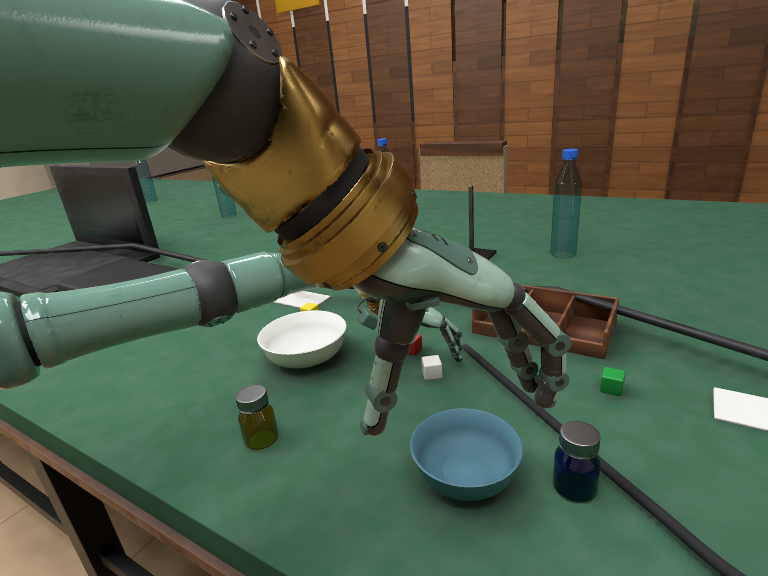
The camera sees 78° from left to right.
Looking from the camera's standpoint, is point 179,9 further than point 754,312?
No

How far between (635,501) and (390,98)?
375.7 cm

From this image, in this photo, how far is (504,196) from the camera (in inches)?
68.42

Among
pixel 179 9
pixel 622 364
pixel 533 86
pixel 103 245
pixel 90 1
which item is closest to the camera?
pixel 90 1

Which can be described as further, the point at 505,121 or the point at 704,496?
the point at 505,121

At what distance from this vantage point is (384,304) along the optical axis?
9.47 inches

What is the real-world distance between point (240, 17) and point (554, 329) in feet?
0.659

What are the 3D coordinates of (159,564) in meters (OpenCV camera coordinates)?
(-0.621, 0.765, 1.307)

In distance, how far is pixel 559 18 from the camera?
303.7 cm

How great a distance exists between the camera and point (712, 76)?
2721mm

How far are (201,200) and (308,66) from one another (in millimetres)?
2470

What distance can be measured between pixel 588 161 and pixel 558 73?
61.5 centimetres

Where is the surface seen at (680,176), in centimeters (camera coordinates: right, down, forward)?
(187.7, -70.6, 299.0)

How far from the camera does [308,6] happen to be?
3.860 metres

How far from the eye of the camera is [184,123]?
0.142 metres

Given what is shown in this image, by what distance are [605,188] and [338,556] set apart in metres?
3.334

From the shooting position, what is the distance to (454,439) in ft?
1.914

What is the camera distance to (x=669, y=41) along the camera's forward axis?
108.71 inches

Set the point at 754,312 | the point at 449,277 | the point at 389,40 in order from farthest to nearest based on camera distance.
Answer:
1. the point at 389,40
2. the point at 754,312
3. the point at 449,277

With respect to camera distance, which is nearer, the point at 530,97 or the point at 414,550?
the point at 414,550

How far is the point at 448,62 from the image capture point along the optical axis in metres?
3.465

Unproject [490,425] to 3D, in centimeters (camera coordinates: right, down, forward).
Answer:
(12.9, 16.6, 57.1)

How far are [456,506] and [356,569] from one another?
124 mm
